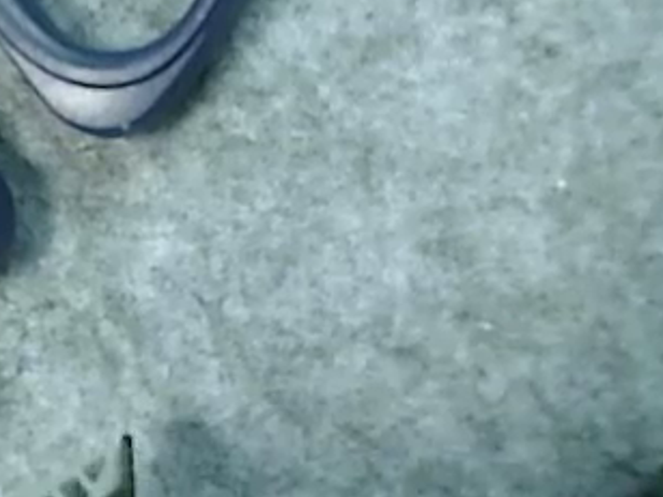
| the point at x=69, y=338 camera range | 12 centimeters |
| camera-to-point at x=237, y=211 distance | 11 centimeters |
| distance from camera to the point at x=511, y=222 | 11 centimeters |
